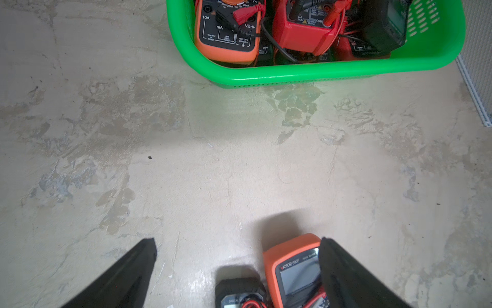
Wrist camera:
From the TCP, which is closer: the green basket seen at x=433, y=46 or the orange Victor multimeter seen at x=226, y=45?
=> orange Victor multimeter
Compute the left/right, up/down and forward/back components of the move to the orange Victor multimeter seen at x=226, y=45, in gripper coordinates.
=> left by 1.4 cm / up by 9.8 cm / forward by 14.9 cm
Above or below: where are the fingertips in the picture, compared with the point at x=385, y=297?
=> above
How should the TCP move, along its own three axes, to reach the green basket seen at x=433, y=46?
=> right by 27.0 cm / up by 10.0 cm / forward by 21.2 cm
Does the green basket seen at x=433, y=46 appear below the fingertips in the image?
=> no
